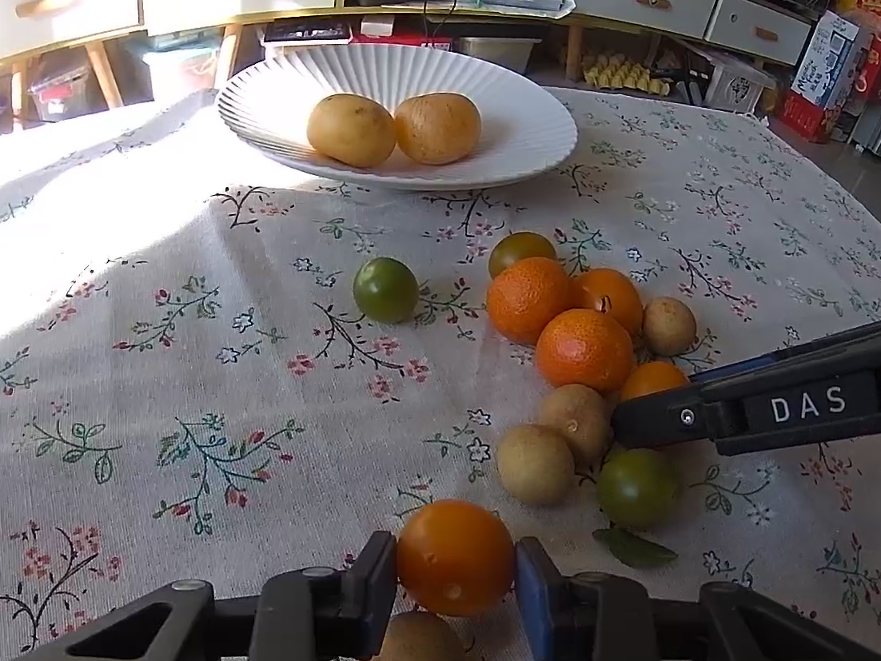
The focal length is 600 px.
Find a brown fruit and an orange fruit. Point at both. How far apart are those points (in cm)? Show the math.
Brown fruit: at (418, 657), depth ≈ 14.1 cm
Orange fruit: at (455, 555), depth ≈ 14.0 cm
Difference across the image ≈ 2.9 cm
Depth difference = 14.1 - 14.0 = 0.1 cm
Distance = √(difference across the image² + depth difference²) = √(2.9² + 0.1²) = 2.9 cm
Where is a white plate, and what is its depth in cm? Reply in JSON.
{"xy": [513, 129], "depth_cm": 33.4}
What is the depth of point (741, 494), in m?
0.21
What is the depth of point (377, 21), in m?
1.04
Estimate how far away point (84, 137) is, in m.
0.31
